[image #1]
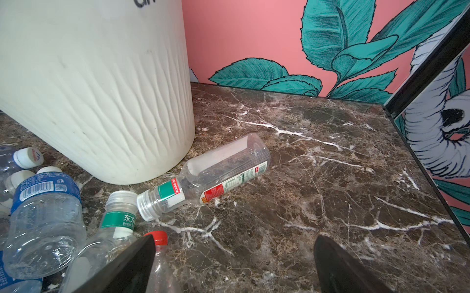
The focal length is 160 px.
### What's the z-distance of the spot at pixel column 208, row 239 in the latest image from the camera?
24.2 centimeters.

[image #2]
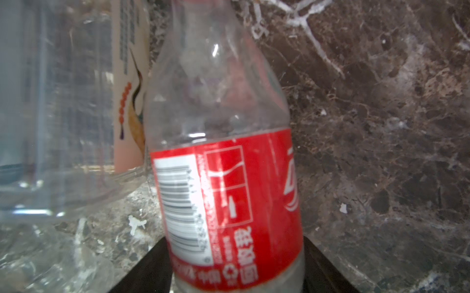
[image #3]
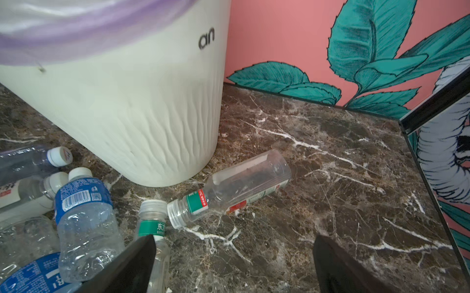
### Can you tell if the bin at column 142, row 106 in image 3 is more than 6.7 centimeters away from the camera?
Yep.

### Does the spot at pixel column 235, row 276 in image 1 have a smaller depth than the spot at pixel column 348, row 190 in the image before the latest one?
Nope.

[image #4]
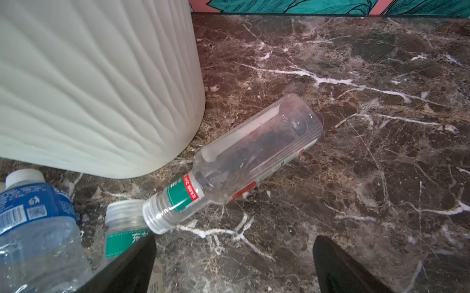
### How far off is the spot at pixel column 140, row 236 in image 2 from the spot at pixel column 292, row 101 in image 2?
13.3 centimeters.

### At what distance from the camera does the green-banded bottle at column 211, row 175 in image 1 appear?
24.0 centimeters.

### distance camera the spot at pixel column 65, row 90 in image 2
9.9 centimeters.

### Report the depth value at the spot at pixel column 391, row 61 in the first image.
40.9 centimeters.

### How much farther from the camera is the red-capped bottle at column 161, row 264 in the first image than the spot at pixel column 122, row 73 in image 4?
12.0 centimeters.

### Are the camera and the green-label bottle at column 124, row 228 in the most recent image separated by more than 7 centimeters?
Yep.

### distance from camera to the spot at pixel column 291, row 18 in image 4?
31.6 centimeters.

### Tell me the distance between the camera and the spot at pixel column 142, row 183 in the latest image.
22.4 centimeters.

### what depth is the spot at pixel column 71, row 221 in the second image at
10.6 centimeters.

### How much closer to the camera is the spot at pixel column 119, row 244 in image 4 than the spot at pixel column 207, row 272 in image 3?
8.9 centimeters.

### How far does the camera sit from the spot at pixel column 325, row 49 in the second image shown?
11.1 centimeters.

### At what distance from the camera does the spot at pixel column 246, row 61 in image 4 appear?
28.6 centimeters.

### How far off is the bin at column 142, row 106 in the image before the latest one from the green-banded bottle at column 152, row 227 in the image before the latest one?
16.5 centimeters.

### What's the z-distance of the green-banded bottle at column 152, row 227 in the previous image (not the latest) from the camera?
23.3 centimeters.

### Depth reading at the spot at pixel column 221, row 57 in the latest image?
29.1 centimeters.

